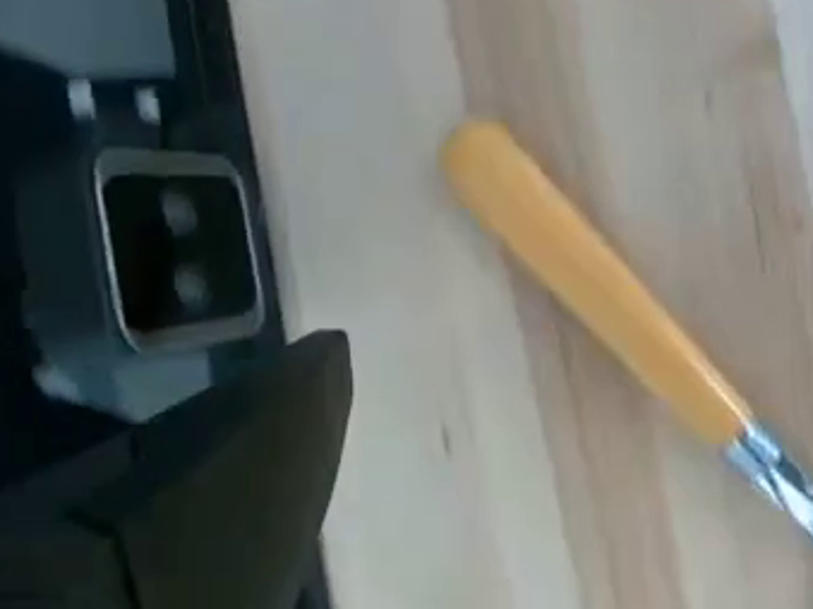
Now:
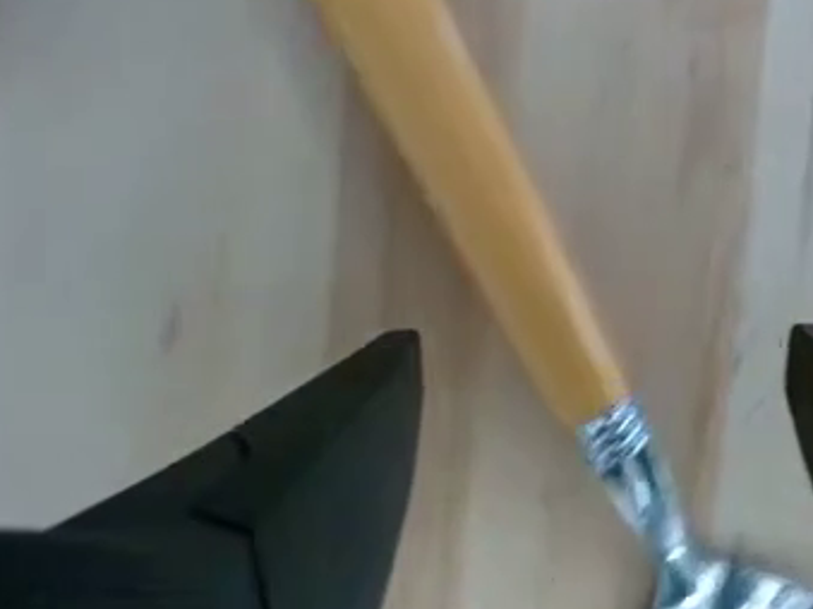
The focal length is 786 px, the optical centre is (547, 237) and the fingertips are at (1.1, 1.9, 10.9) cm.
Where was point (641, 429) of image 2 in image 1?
[773, 442]
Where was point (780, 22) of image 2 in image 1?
[801, 93]
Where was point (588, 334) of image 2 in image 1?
[715, 383]
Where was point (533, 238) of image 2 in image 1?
[655, 322]
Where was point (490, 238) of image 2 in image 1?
[622, 330]
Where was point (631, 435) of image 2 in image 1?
[767, 448]
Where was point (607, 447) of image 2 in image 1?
[753, 460]
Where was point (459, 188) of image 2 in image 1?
[591, 301]
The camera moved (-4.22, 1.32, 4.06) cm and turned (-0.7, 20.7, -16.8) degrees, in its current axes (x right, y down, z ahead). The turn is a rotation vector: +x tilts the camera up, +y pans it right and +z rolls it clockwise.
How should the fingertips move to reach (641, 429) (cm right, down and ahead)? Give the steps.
In image 1: (773, 442)
Lens distortion: small
Without the rotation = (773, 442) rotated by (0.7, -20.7, 16.8) degrees = (421, 441)
Disparity in x = 421 - 641 = -220 px
Pixels from centre = 421 - 547 = -126 px
Depth = (focal length × move right - pixels from centre × move ahead) / disparity = (786 × (-4.22) - (-126) × 4.06) / (-220) = (-3316.92 - (-511.56)) / (-220) = -2805.36 / (-220) = 12.8 cm
Right of the camera = (x - centre x) × depth / focal length = (641 - 547) × 12.8 / 786 = 1.5 cm
Down from the camera = (y - centre y) × depth / focal length = (429 - 237) × 12.8 / 786 = 3.1 cm
From the fingertips = (right, down, depth) - fingertips = (1.5, 3.1, 12.8) - (1.1, 1.9, 10.9) = (0.4, 1.2, 1.9) cm
If I closed now, would that point be between the fingertips? no
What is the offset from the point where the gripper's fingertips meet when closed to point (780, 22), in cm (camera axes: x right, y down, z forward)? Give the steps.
In image 1: (801, 93)
Lens distortion: small
Without the rotation = (801, 93) rotated by (0.7, -20.7, 16.8) degrees = (543, 126)
Disparity in x = 543 - 780 = -237 px
Pixels from centre = 543 - 547 = -4 px
Depth = (focal length × move right - pixels from centre × move ahead) / disparity = (786 × (-4.22) - (-4) × 4.06) / (-237) = (-3316.92 - (-16.24)) / (-237) = -3300.68 / (-237) = 13.9 cm
Right of the camera = (x - centre x) × depth / focal length = (780 - 547) × 13.9 / 786 = 4.1 cm
Down from the camera = (y - centre y) × depth / focal length = (22 - 237) × 13.9 / 786 = -3.8 cm
From the fingertips = (right, down, depth) - fingertips = (4.1, -3.8, 13.9) - (1.1, 1.9, 10.9) = (3.0, -5.7, 3.0) cm
If I closed now, would that point be between the fingertips? no
